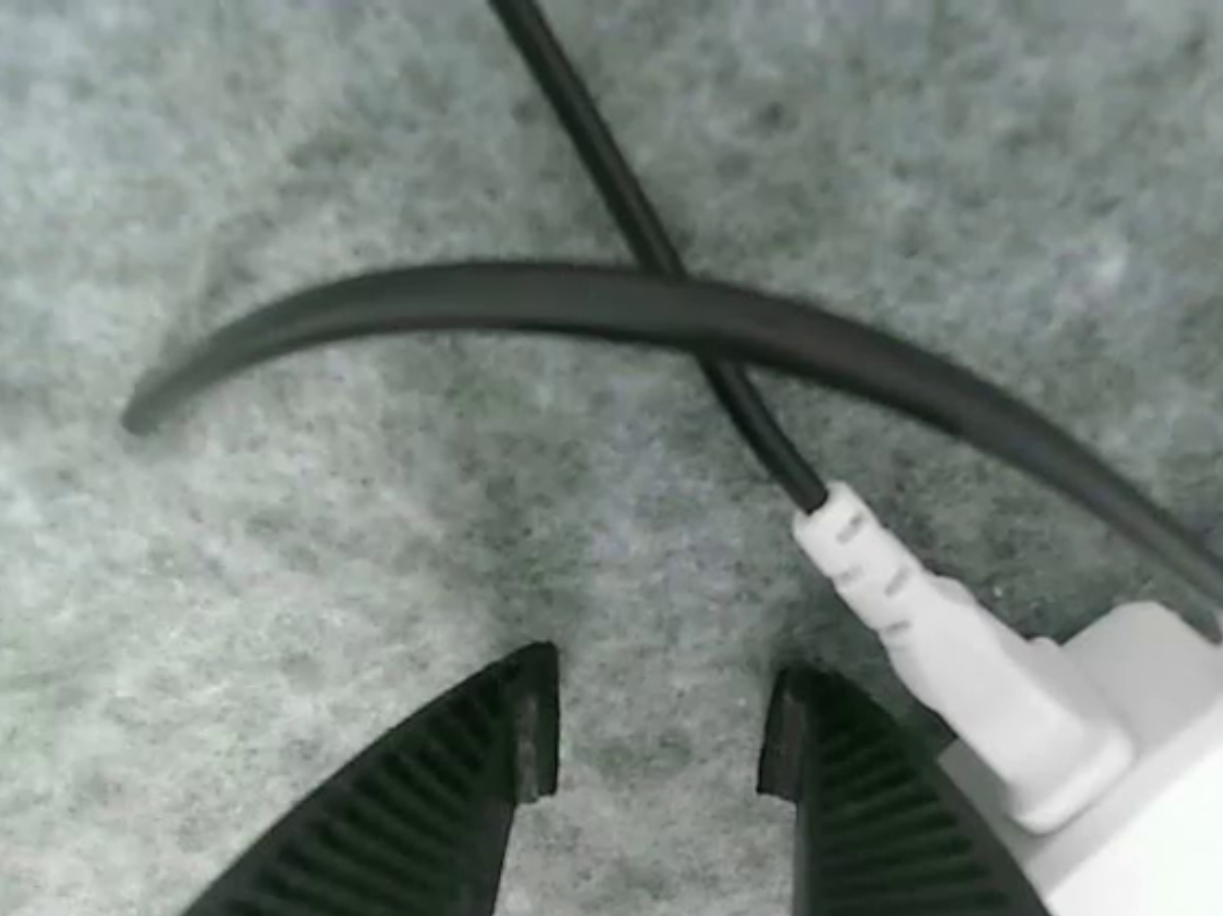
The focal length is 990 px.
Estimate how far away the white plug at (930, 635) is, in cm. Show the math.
True size ≈ 4.0 cm
Endpoints: (809, 514), (1094, 799)
Apparent size = √((1094 − 809)² + (799 − 514)²) = 403 px
Depth = focal length × true size / apparent size = 990 × 4.0 / 403 = 9.8 cm
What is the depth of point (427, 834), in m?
0.092
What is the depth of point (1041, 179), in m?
0.095
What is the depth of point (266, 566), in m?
0.120
